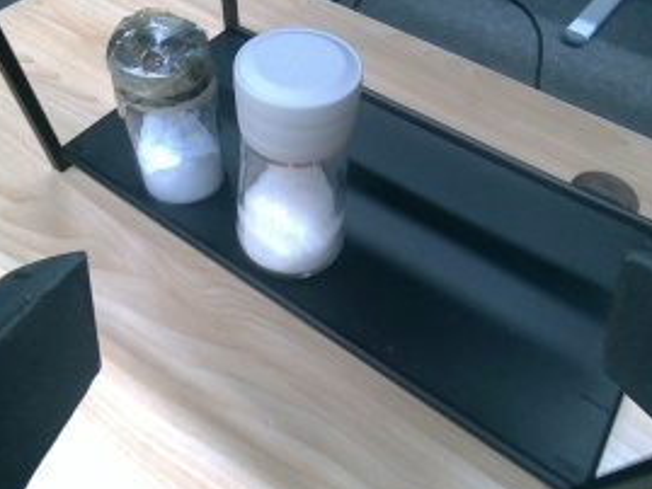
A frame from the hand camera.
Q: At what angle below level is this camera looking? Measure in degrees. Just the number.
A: 55
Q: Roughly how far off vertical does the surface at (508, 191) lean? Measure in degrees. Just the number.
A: 88
